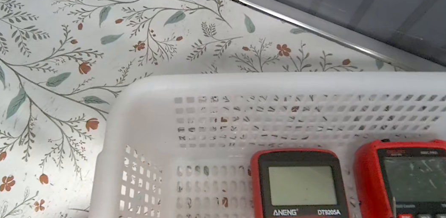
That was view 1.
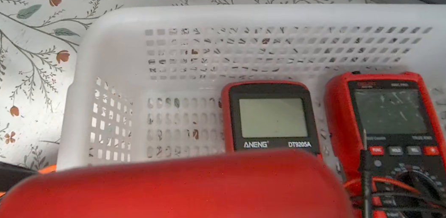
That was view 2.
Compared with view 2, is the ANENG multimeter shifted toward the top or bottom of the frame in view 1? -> bottom
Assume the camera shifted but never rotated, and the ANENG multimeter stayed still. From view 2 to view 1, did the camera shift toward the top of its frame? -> yes
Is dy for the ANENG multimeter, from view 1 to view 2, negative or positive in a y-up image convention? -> positive
